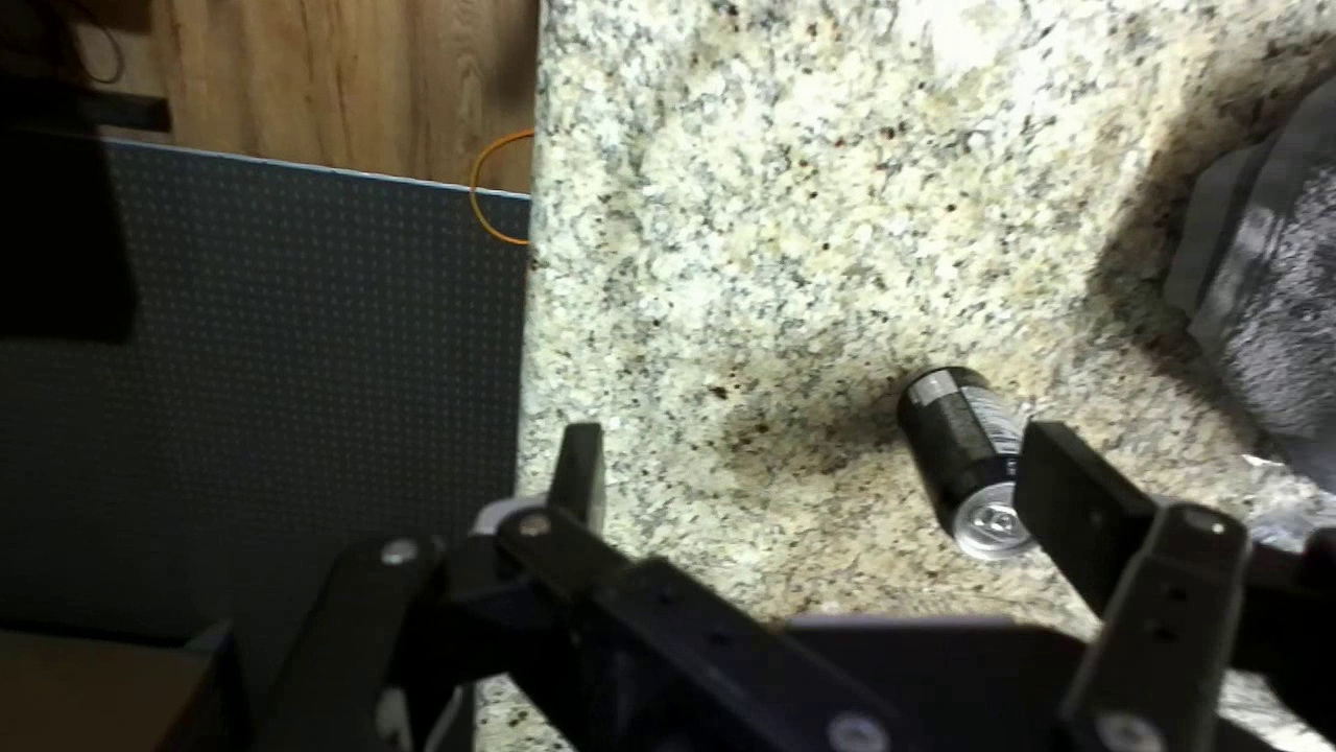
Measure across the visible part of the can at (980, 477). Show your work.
Real size ≈ 12.3 cm
Edges: (936, 368), (1012, 556)
Apparent size = √((1012 - 936)² + (556 - 368)²) = 203 px
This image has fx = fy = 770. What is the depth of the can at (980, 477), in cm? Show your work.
Depth = focal length · real size / apparent size = 770 · 12.3 / 203 = 46.7 cm
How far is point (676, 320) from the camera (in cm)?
48.4
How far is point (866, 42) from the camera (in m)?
0.402
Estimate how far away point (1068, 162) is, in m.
0.433
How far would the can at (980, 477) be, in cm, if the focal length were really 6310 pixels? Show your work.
Depth = focal length · real size / apparent size = 6310 · 12.3 / 203 = 382.3 cm
